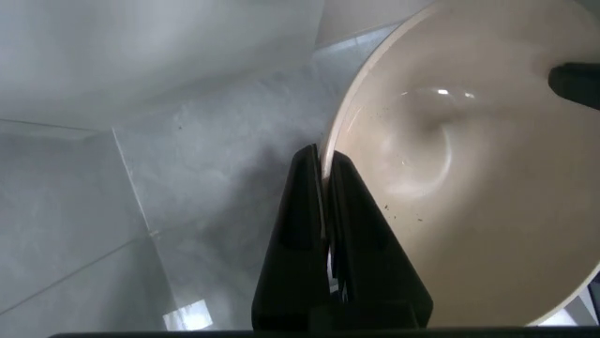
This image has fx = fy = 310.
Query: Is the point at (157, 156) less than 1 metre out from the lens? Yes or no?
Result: Yes
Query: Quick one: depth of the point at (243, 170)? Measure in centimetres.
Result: Roughly 62.7 centimetres
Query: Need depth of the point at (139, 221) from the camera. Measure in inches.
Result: Roughly 24.3 inches
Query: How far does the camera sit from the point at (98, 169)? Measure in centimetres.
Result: Roughly 56.6 centimetres
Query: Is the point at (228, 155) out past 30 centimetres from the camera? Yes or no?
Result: Yes
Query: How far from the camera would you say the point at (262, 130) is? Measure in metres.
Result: Roughly 0.624 metres
